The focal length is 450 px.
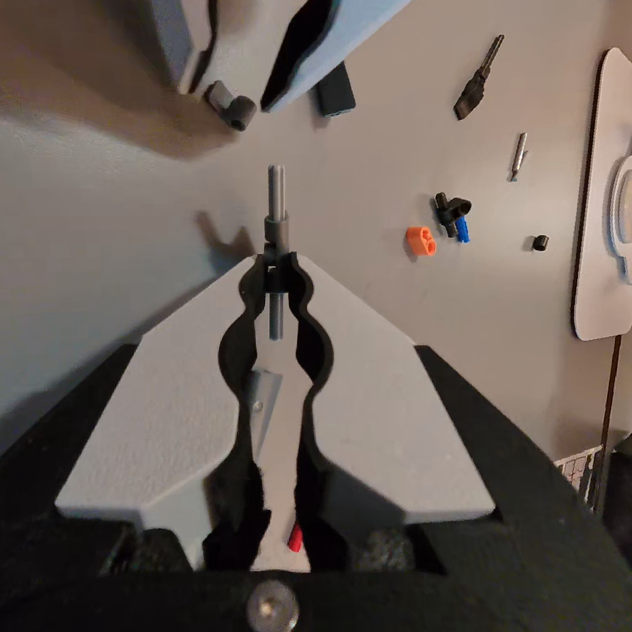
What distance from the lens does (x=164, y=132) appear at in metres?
0.125

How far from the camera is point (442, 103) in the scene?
218 millimetres

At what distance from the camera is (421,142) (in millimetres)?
210

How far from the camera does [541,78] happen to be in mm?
286

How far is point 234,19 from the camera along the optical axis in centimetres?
13.6

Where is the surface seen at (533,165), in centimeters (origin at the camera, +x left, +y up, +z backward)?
(-13.6, 9.6, -29.3)

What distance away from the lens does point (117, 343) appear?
12.3cm

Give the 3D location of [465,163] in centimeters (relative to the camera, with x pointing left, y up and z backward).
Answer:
(-7.7, 8.1, -23.8)

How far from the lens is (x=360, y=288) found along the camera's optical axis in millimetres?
193

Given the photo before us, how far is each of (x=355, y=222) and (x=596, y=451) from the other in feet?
1.311

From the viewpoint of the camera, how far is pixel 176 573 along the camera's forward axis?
52 millimetres

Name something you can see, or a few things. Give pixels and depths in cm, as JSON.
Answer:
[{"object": "grey axle", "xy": [276, 224], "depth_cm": 12.9}]

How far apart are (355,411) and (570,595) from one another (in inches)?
1.45
